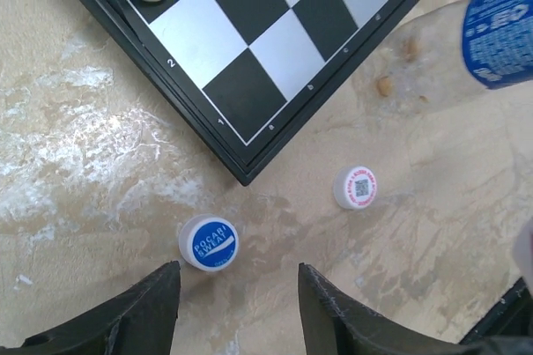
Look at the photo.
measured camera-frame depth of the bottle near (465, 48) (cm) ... 18.2
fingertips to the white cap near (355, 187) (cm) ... 11.7
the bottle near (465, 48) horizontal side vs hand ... right
